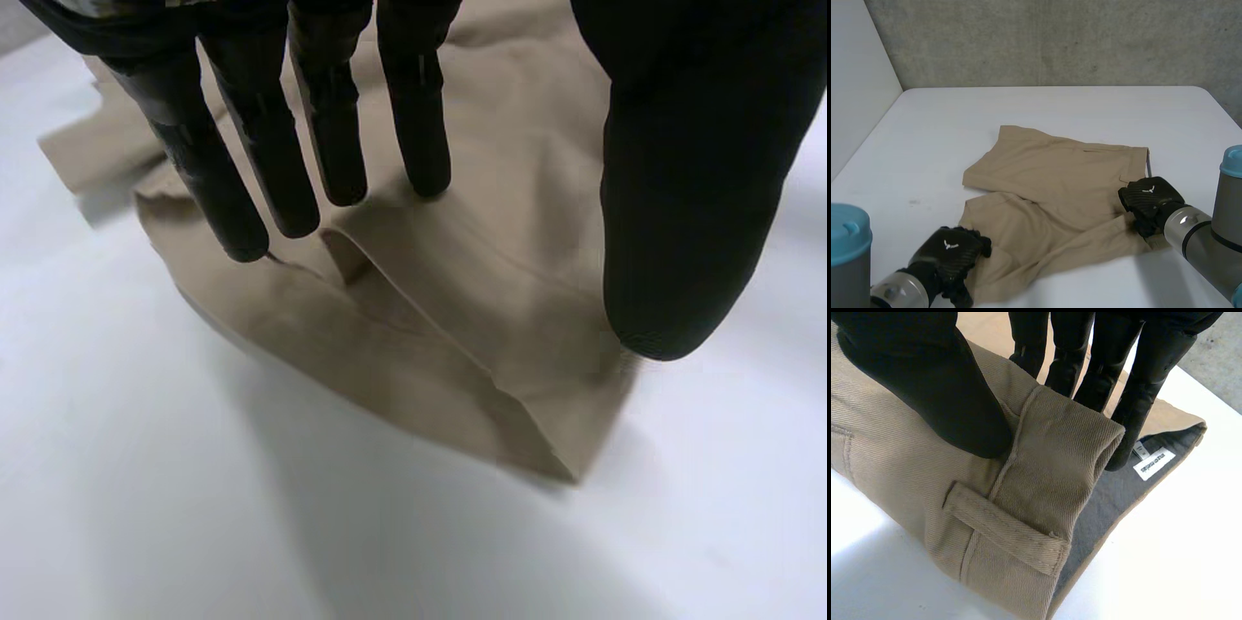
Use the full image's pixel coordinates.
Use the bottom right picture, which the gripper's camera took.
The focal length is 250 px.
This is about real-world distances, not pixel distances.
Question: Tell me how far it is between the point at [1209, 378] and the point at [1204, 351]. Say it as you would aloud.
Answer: six centimetres

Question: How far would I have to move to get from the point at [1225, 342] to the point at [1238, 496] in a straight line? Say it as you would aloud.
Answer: forty-five centimetres

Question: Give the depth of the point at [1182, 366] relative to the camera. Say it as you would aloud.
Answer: sixty-one centimetres

